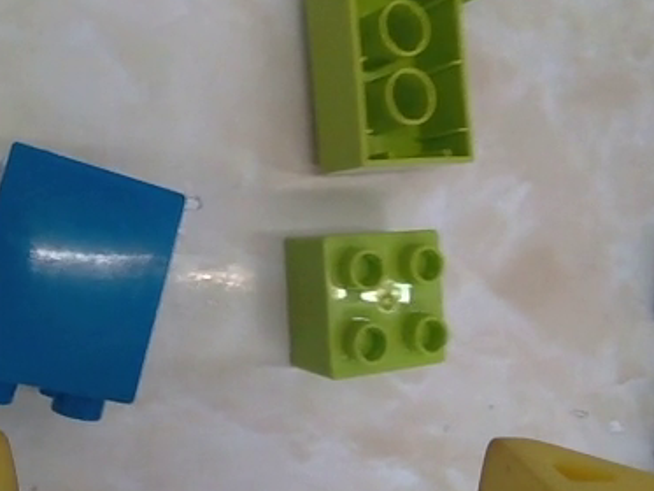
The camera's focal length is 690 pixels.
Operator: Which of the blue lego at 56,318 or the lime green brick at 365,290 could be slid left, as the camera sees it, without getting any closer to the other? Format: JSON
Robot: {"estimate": "the blue lego"}
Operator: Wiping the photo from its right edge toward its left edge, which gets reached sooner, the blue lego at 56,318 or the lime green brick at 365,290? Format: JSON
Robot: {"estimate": "the lime green brick"}
